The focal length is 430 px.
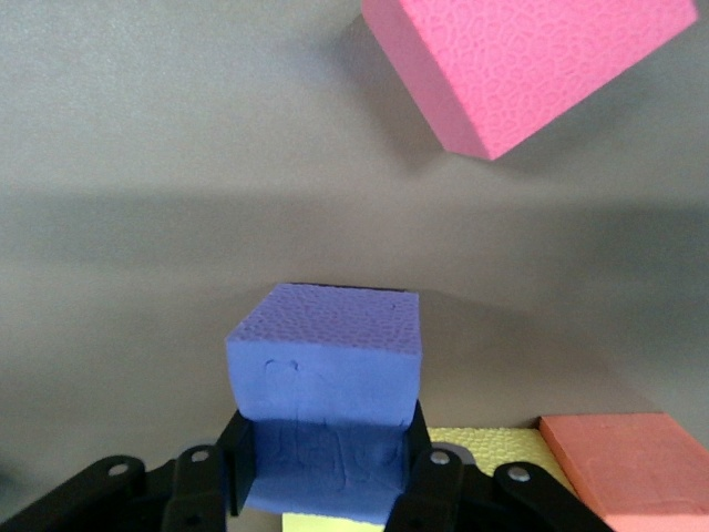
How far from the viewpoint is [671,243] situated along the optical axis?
0.182 metres

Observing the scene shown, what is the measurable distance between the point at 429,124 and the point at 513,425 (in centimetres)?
14.8

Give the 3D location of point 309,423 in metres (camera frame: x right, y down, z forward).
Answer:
(-0.015, 0.047, 0.132)

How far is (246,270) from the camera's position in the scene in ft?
0.609

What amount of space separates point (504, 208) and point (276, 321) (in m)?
0.104

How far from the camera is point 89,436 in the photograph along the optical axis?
0.693 feet

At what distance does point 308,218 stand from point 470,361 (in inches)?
3.88

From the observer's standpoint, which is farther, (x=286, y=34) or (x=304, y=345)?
(x=286, y=34)

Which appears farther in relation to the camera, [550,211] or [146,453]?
[146,453]

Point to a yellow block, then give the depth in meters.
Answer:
[499, 448], 0.198 meters

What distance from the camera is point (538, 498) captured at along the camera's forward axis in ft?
0.320

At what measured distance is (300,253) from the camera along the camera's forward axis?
18.3 cm

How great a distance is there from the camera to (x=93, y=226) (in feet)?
0.590

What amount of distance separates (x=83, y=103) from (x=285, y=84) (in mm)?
79

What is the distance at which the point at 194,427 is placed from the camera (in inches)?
8.25

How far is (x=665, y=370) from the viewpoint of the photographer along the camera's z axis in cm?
20.1

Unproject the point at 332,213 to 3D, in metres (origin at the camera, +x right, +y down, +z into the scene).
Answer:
(-0.010, -0.024, 0.178)
